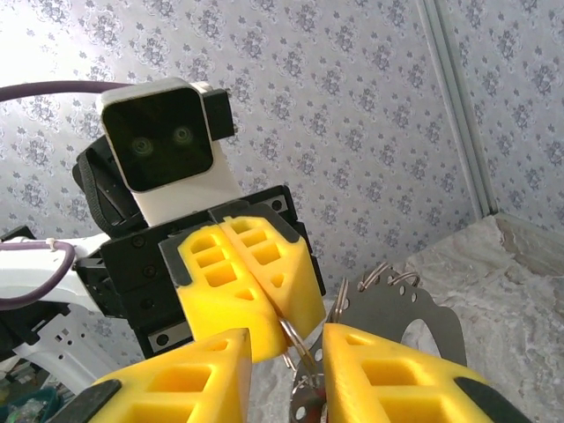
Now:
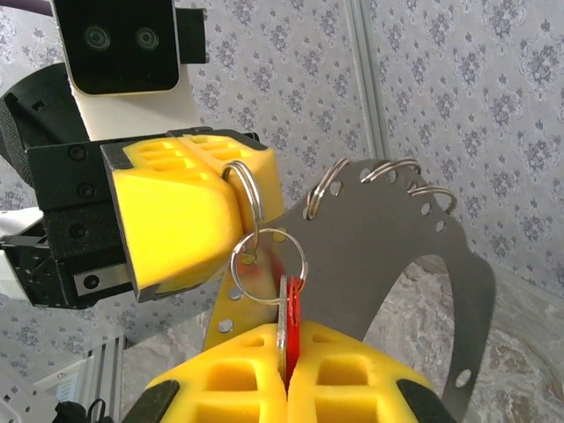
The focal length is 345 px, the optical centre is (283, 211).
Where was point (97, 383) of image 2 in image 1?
hidden
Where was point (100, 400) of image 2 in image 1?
hidden
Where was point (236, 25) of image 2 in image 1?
[300, 34]
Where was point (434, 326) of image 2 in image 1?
[547, 337]
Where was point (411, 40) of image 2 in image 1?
[494, 12]
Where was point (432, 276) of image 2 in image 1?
[541, 278]
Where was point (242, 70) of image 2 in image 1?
[310, 77]
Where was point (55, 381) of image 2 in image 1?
hidden
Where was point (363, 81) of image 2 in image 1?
[441, 68]
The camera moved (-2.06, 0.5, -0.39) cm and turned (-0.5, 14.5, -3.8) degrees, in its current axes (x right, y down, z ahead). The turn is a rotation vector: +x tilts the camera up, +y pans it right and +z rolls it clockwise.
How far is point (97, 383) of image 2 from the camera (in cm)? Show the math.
Same point in image 1: hidden, so can't triangulate
Depth: about 66.3 cm
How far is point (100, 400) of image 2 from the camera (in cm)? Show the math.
Same point in image 1: hidden, so can't triangulate
Depth: about 59.2 cm
